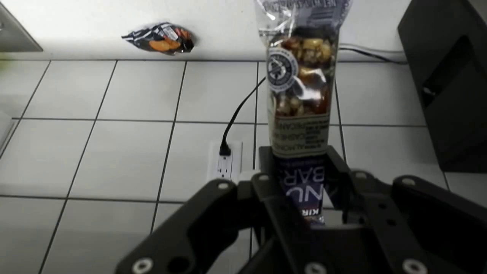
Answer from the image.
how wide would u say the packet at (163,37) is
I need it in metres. 0.069 metres
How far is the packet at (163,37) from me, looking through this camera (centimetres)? 65.9 centimetres
